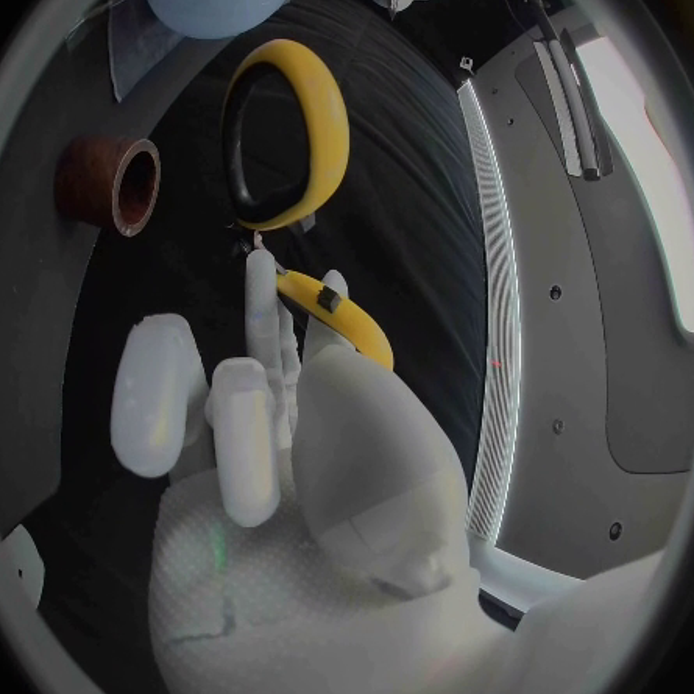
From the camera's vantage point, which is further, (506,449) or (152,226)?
(506,449)

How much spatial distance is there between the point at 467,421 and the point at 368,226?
100.6 centimetres

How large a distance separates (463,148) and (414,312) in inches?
65.62

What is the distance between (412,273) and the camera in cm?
93.6

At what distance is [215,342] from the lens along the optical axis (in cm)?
53.0

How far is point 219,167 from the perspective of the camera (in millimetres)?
531

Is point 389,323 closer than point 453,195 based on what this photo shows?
Yes

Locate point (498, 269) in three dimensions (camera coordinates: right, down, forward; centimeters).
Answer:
(110.2, -44.6, 126.6)

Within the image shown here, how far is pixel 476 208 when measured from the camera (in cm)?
141.0

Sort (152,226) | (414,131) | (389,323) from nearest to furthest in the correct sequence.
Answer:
(152,226)
(389,323)
(414,131)

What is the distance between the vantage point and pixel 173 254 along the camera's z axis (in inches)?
18.38

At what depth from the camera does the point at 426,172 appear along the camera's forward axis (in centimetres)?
109.2

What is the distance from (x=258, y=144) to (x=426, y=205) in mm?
904

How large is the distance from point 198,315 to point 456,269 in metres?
1.29

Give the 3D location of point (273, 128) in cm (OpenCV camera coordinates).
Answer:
(-28.2, -70.8, 63.6)

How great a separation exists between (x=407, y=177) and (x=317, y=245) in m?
0.70

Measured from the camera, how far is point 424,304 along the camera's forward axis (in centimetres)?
96.4

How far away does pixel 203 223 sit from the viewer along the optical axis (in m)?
0.51

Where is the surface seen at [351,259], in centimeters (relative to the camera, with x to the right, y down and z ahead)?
(2.0, -26.8, 77.7)

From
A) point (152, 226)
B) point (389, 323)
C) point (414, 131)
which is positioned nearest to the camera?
point (152, 226)

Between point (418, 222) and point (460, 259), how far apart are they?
1.299ft

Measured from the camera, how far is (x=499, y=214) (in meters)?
1.28

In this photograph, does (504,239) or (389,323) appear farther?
(504,239)
